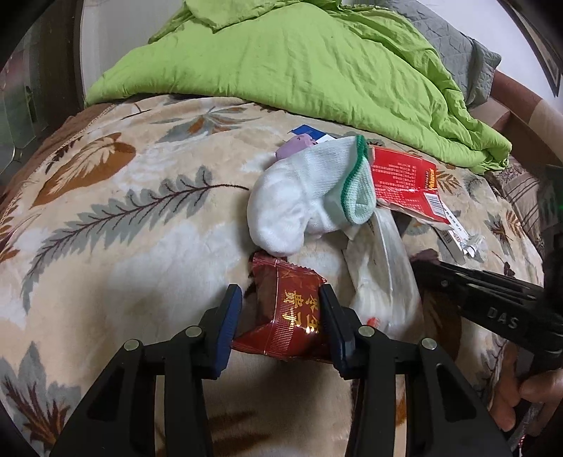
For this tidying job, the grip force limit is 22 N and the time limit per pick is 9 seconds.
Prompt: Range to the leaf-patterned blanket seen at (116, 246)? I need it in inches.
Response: 5.2in

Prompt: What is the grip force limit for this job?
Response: The grip force limit is 22 N.

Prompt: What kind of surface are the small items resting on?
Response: They are resting on a beige fabric cover printed with leaves.

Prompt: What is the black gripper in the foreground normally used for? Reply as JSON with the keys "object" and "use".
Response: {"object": "black gripper", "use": "grasping and picking up objects"}

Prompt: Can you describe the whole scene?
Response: A black gripper reaches towards a small pile of crumpled items, including a shiny dark red wrapper and a bunched white item with a green edge. They lie on a leaf-patterned cover, with a bright green cloth bunched up behind. A person's hand is visible at the right edge.

